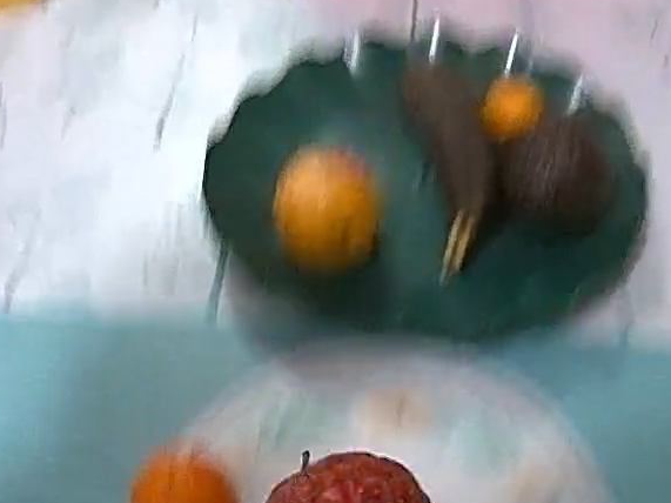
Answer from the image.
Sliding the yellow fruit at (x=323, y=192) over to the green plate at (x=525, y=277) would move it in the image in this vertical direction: down.
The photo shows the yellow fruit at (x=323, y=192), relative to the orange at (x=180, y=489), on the right.
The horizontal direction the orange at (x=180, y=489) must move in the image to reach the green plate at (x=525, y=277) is right.
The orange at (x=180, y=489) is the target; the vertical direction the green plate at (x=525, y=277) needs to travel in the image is down.
